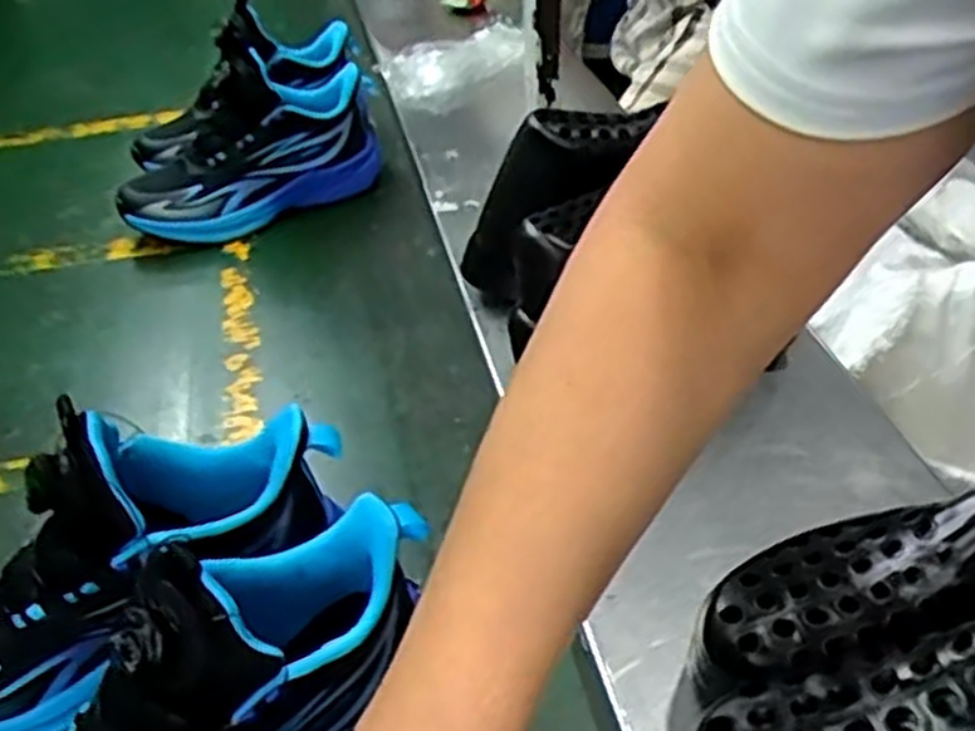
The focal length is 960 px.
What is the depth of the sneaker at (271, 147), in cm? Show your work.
Opposite edges: (117, 191), (366, 99)
Real size parallel to the image plane ≈ 25.1 cm
Apparent size = √((366 − 117)² + (191 − 99)²) = 265 px
Depth = focal length × real size ÷ apparent size = 960 × 25.1 ÷ 265 = 90.9 cm
